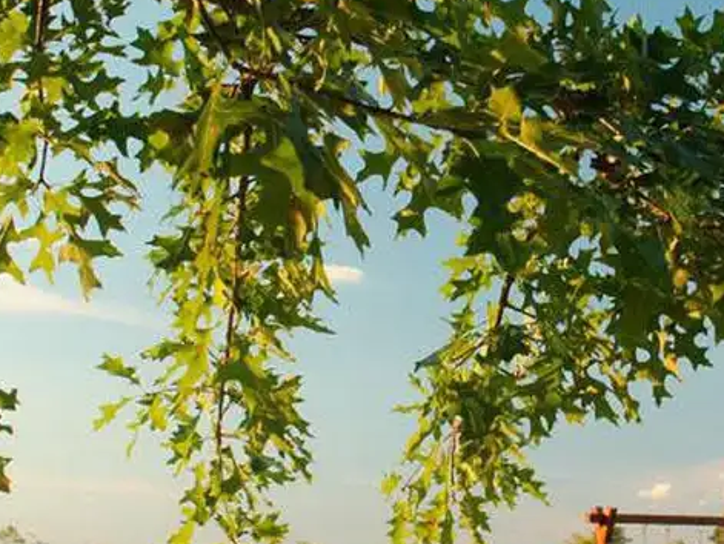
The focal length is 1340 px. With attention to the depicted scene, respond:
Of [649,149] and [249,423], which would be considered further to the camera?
[249,423]

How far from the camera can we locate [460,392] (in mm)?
6184

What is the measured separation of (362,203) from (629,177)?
1611 millimetres

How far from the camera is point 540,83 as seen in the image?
337cm

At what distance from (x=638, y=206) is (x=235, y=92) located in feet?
5.35

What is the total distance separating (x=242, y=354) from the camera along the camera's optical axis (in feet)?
18.2

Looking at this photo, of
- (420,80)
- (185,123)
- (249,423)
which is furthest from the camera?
(249,423)

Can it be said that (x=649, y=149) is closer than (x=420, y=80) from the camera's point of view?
No

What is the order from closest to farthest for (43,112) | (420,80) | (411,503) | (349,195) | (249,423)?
(349,195) < (420,80) < (43,112) < (249,423) < (411,503)

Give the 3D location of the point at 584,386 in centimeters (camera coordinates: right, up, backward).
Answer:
(99, -51, -591)

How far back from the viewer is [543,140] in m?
3.08

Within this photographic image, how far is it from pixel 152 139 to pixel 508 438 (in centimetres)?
296

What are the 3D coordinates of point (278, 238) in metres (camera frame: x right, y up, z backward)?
(-0.25, 0.10, -4.03)

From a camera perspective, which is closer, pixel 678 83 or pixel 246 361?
pixel 678 83

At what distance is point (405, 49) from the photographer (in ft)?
9.81

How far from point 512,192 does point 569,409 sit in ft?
10.2

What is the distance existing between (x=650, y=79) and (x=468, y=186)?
4.11 feet

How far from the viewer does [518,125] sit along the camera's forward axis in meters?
3.05

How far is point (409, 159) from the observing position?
2994 mm

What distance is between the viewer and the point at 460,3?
338 cm

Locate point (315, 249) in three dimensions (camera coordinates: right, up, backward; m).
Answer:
(-0.16, 0.08, -4.61)

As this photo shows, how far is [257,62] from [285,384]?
7.35 ft

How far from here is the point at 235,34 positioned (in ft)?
13.1
